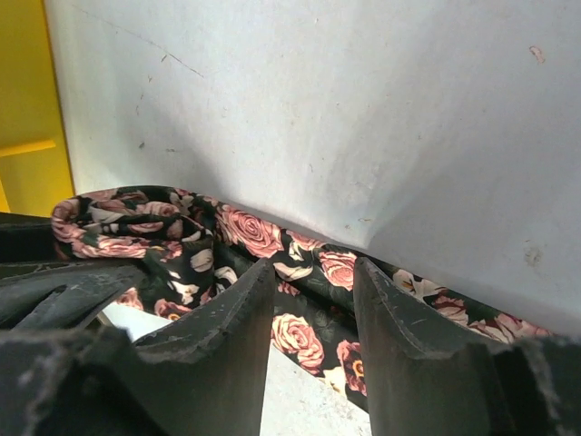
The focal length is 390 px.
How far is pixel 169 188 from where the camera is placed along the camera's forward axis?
213mm

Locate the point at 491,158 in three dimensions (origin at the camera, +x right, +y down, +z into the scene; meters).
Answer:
(0.055, -0.016, 0.104)

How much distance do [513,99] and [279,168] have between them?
92 millimetres

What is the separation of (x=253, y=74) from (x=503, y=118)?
0.095 meters

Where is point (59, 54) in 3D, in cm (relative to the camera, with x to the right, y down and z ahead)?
(-15.6, -11.1, 27.2)

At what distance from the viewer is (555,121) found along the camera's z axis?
9.1 centimetres

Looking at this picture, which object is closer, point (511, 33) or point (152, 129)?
point (511, 33)

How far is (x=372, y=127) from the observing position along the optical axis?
0.126 meters

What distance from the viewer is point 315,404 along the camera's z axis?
20.8 cm

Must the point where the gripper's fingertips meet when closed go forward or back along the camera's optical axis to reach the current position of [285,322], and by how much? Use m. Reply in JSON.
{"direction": "forward", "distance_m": 0.028}

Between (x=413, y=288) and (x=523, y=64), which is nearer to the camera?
(x=523, y=64)

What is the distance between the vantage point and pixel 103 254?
189mm

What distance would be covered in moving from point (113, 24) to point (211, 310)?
187 millimetres

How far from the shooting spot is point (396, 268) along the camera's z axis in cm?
13.9

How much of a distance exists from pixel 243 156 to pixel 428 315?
11.5 cm

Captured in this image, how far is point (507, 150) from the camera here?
100 millimetres

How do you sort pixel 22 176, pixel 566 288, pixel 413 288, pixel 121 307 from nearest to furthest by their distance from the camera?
pixel 566 288
pixel 413 288
pixel 22 176
pixel 121 307

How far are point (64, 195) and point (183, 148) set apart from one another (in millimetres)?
189

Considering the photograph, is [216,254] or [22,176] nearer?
[216,254]

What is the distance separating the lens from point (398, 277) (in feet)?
0.453

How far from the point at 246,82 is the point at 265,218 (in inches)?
2.35

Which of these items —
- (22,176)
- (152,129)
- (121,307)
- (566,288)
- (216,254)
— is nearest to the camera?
(566,288)

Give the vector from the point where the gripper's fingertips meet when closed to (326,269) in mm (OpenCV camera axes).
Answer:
(6, 3, 9)

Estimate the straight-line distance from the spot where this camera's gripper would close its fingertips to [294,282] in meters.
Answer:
0.027

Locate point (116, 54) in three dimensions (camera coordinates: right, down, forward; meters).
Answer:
(-0.096, -0.090, 0.220)

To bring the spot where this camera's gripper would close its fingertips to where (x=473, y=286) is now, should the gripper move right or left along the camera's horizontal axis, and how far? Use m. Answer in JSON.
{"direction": "right", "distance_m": 0.050}

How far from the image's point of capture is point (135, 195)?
0.203 metres
